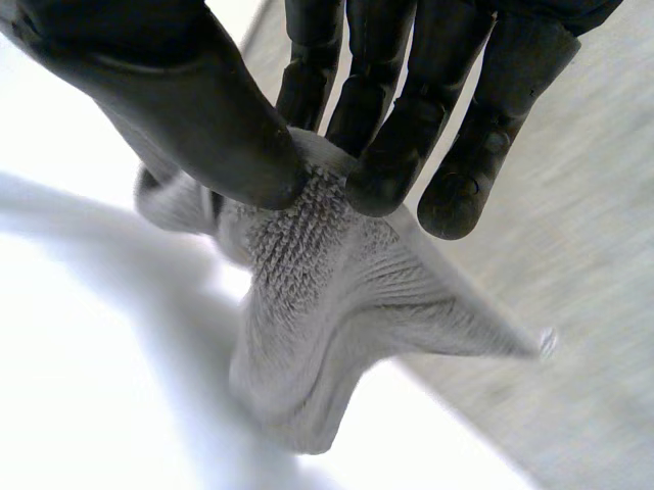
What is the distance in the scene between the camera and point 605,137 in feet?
1.67

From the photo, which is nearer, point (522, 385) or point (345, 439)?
point (345, 439)

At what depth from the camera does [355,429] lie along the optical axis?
427mm

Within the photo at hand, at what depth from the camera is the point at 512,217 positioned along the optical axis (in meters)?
0.56

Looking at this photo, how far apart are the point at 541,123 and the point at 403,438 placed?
453mm

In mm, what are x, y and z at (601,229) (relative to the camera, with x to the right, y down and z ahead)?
(352, -16, 505)

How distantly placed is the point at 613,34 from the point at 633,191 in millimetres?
208

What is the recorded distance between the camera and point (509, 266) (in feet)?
1.84

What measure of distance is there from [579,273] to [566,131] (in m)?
0.19

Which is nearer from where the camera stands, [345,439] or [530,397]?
[345,439]

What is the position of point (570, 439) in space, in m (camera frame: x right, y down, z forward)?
(0.313, 0.251, 0.504)

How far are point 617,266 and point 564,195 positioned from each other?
10.9 cm

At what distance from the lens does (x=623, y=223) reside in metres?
0.49

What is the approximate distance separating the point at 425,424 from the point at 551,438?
165 millimetres

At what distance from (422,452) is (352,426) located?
97 mm

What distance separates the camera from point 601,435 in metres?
0.49

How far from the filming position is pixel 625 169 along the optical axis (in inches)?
19.50

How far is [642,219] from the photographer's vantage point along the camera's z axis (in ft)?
1.58

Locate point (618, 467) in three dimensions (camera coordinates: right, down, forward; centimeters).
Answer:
(35.2, 26.9, 47.6)

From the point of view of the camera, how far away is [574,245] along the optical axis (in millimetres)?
519
